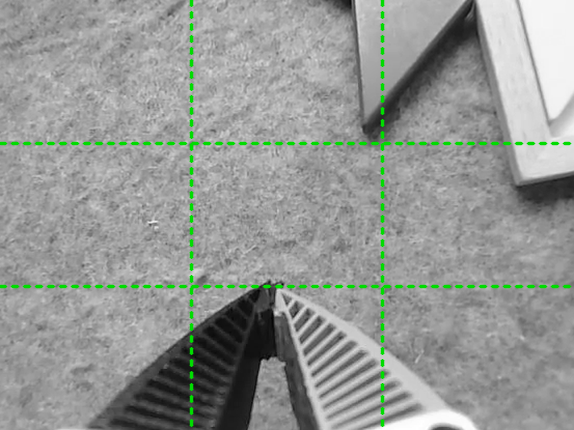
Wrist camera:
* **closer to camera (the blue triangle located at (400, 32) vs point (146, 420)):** point (146, 420)
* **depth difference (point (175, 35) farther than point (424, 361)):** 38 mm
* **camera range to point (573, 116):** 124 mm
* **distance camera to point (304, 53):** 152 mm
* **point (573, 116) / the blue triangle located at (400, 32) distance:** 54 mm
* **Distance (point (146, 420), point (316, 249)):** 74 mm
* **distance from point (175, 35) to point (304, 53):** 48 mm
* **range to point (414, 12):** 142 mm
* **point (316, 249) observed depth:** 143 mm
